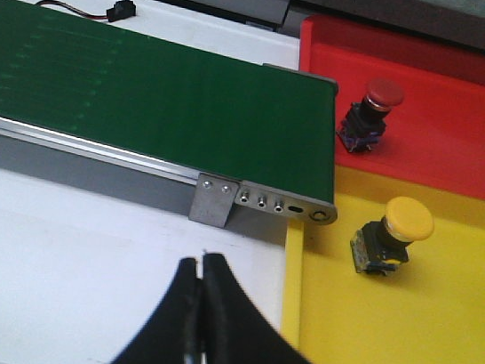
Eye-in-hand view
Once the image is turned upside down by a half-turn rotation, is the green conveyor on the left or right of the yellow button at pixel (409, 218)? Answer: right
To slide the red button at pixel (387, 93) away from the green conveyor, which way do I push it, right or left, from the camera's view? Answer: right
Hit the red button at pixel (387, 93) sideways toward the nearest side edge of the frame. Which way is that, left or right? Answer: right
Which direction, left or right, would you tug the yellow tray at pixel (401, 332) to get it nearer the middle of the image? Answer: left
